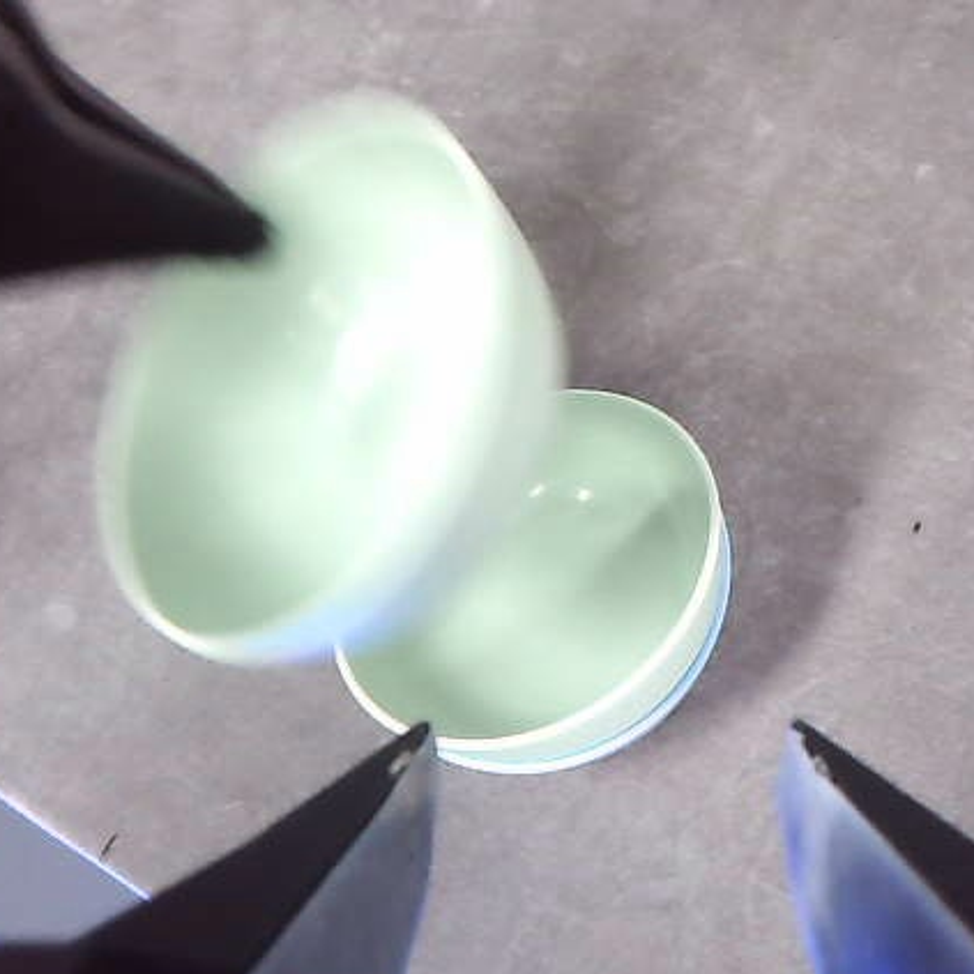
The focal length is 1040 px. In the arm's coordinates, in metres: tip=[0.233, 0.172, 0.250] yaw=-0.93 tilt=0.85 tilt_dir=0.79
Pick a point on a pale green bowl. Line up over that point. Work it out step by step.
Pale green bowl: pixel (325, 420)
Spot straight below the gripper: (719, 952)
Error right in the image ≈ -0.100 m
Error up in the image ≈ 0.130 m
Image right, in the arm's axes = (cos(yaw), sin(yaw)) = (cos(-0.93), sin(-0.93)) = (0.598, -0.802)
Image up, in the arm's axes = (-sin(yaw), cos(yaw)) = (0.802, 0.598)
Move = error right × image right + error up × image up = -0.100 × (0.598, -0.802) + 0.130 × (0.802, 0.598) = (0.044, 0.158) m
Target = tip + move = (0.233, 0.172) + (0.044, 0.158) = (0.277, 0.330) m
Distance to move = √(0.044² + 0.158²) = 0.164 m
Lined up to begin with (within 0.02 m)? 0.164 ≥ 0.02, so no
